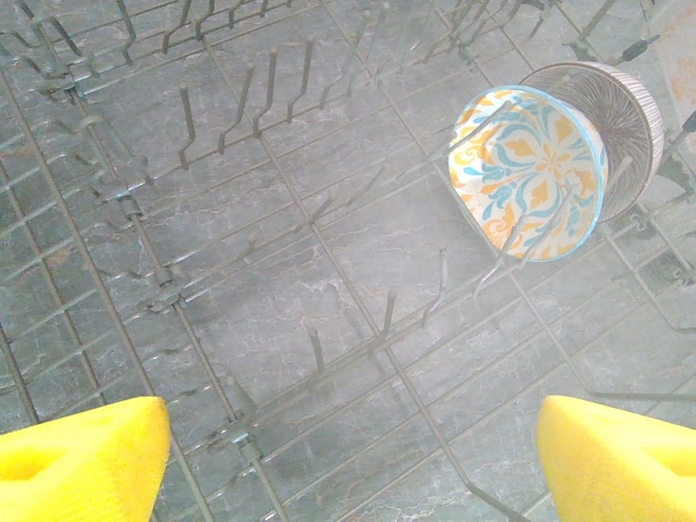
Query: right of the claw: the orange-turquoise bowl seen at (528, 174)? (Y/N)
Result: Y.
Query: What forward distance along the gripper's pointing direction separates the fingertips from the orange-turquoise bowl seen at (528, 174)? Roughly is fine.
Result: 0.25 metres.
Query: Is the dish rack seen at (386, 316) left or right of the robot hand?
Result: Right.
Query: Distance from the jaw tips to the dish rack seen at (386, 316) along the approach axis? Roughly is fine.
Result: 0.20 metres.
